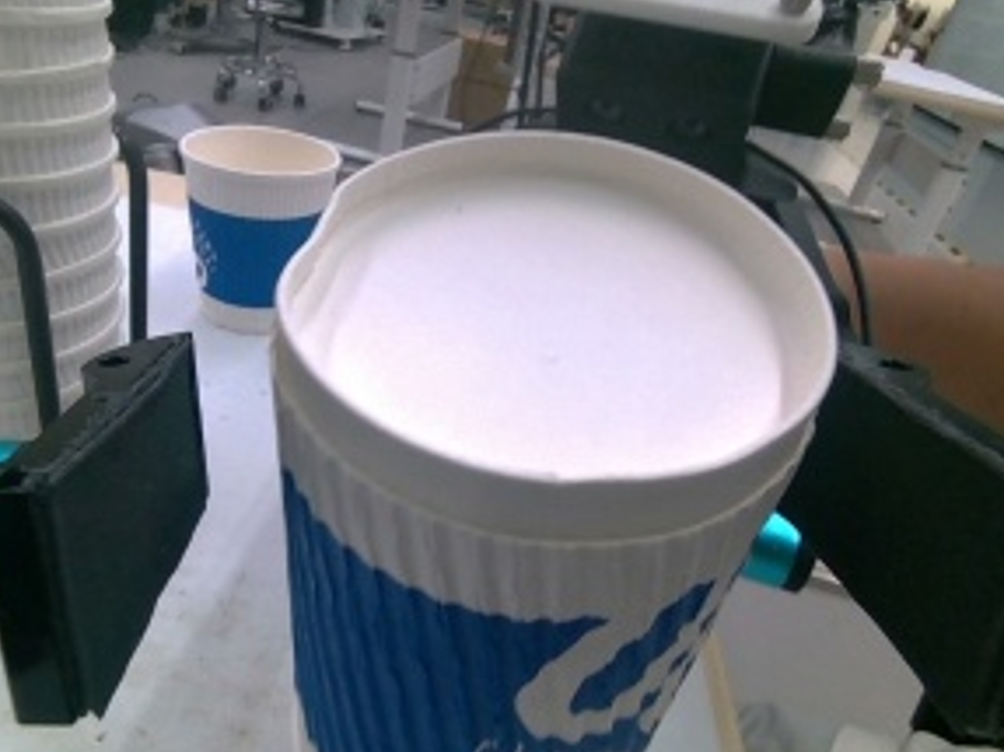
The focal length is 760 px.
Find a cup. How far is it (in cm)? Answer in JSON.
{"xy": [271, 180], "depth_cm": 35.9}
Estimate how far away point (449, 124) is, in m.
3.37
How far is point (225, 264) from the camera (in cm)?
38.4
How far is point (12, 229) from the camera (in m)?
0.20
